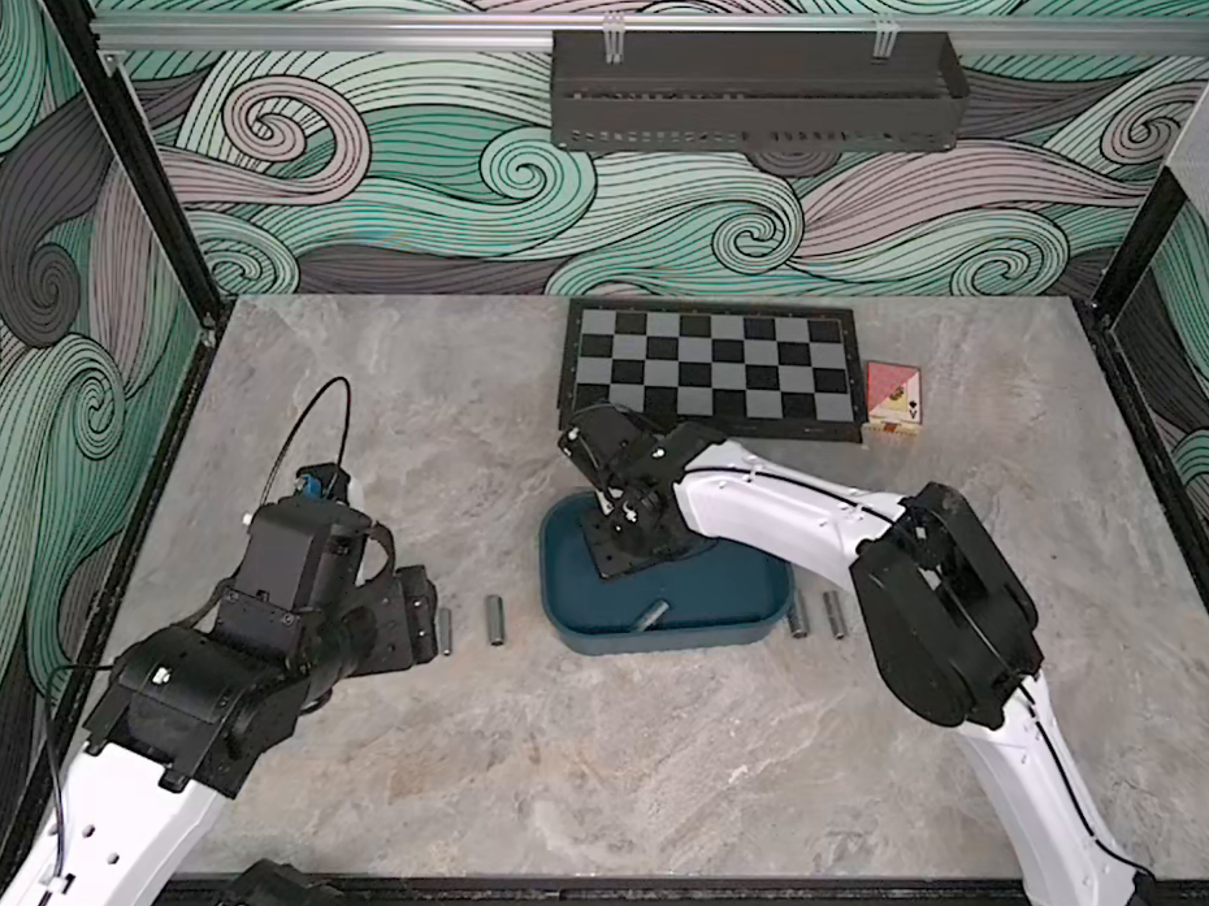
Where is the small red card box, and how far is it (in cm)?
(893, 391), 111.9 cm
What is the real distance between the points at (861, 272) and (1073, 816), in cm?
75.7
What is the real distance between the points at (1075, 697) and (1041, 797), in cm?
33.7
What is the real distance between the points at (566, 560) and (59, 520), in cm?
51.2
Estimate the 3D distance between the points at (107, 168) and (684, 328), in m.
0.683
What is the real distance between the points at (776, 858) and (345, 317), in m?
0.808
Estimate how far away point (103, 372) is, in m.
1.037
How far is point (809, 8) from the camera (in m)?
0.970
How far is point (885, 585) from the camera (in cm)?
55.9
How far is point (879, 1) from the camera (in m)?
0.963
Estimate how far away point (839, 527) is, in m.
0.612
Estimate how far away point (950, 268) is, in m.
1.243
